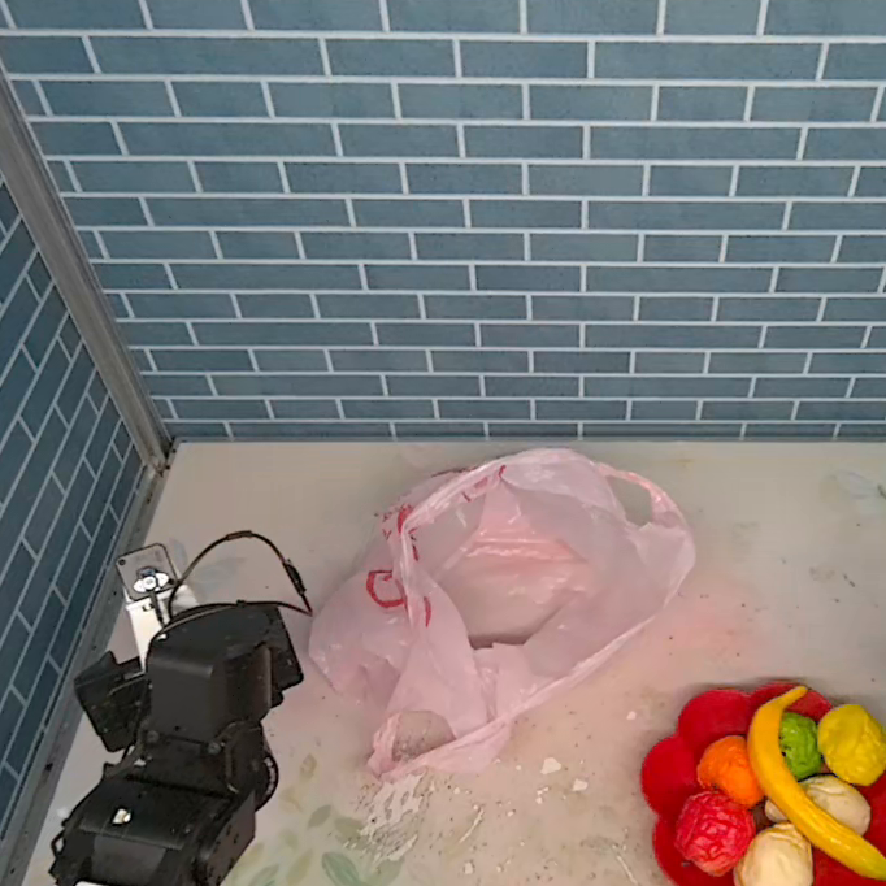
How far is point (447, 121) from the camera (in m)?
0.941
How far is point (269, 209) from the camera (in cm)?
101.2
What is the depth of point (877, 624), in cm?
106.5
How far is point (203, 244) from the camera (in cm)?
104.6
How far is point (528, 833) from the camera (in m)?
0.905
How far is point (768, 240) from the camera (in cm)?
104.1
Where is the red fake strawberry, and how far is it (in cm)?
(712, 828), 83.3 cm
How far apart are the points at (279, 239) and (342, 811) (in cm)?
60.5
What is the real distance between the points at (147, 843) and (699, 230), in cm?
80.8
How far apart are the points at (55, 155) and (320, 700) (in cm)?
61.4
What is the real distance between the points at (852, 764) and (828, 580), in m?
0.282
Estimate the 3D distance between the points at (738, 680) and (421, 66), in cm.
68.3
